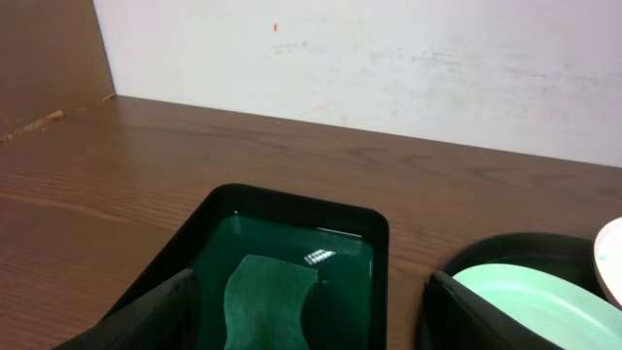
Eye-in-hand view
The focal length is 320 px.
shallower of the surface at (169, 324) and the surface at (8, 129)	the surface at (169, 324)
lens-to-surface at (606, 126) distance	21 inches
distance from camera to the surface at (206, 138)	21 inches
the surface at (65, 327)/the surface at (293, 204) closer to camera	the surface at (65, 327)
the surface at (293, 204) / the surface at (8, 129) distance	19 inches
the surface at (582, 266) observed depth	13 inches
